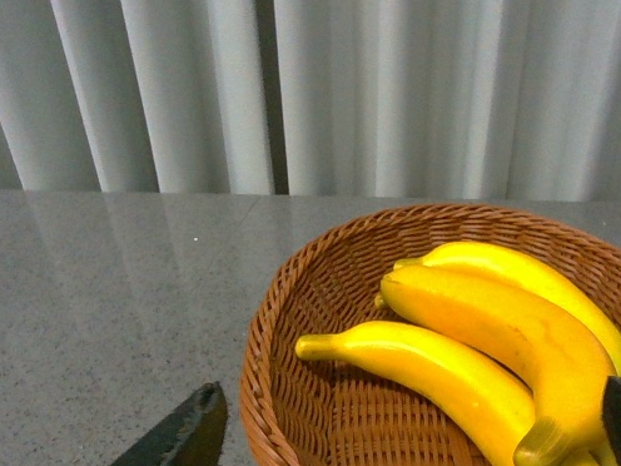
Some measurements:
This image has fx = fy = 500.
the yellow banana located at [478, 258] horizontal side vs hand: right
forward gripper travel left to the yellow banana located at [478, 258] (cm): 27.0
